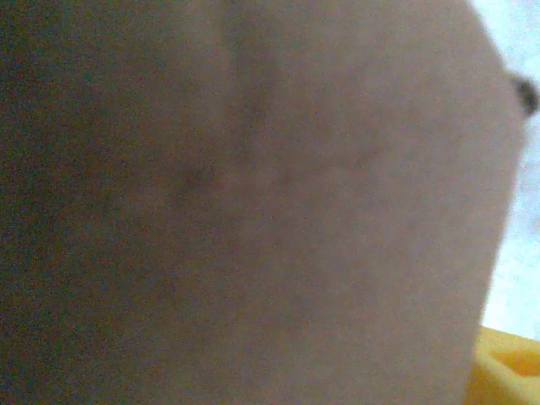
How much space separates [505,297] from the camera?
22.5cm

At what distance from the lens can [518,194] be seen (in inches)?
7.89

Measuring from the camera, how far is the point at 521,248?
0.698ft

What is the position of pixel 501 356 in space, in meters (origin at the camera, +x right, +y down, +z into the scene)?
(0.049, 0.032, 0.069)

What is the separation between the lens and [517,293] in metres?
0.225

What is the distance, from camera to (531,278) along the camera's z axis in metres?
0.221

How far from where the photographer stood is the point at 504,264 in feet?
0.710

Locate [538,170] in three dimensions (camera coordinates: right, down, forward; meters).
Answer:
(0.160, -0.021, 0.195)

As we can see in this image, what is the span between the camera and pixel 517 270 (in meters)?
0.218

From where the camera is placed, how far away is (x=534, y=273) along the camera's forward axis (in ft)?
0.721

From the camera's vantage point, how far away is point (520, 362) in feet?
0.233

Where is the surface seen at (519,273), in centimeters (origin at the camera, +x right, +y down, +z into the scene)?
(16.7, 4.5, 21.9)
